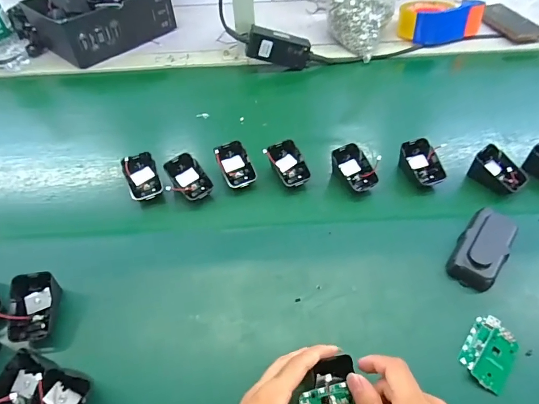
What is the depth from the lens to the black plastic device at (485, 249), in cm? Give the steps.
Opposite edges: (503, 214), (463, 285)
Physical size parallel to the image plane ~ 9.6 cm
Apparent size = sqrt((503 - 463)**2 + (285 - 214)**2) = 81 px
Focal length ~ 380 px
Distance from the camera = focal length * physical size / apparent size = 380 * 9.6 / 81 = 45.0 cm
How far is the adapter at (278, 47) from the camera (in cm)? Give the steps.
Opposite edges: (248, 39), (309, 57)
Physical size parallel to the image plane ~ 11.7 cm
Apparent size = sqrt((309 - 248)**2 + (57 - 39)**2) = 64 px
Distance from the camera = focal length * physical size / apparent size = 380 * 11.7 / 64 = 69.5 cm
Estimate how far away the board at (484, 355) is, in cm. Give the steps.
Opposite edges: (501, 321), (472, 377)
Physical size parallel to the image plane ~ 6.3 cm
Apparent size = sqrt((501 - 472)**2 + (377 - 321)**2) = 63 px
Distance from the camera = focal length * physical size / apparent size = 380 * 6.3 / 63 = 38.0 cm
